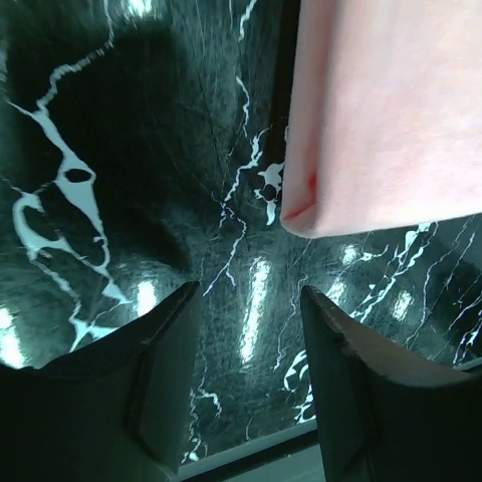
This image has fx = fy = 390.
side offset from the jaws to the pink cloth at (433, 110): 6 cm right
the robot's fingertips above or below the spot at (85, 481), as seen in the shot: above
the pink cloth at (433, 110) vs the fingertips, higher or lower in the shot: higher
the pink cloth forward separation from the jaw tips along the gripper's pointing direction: 3 cm
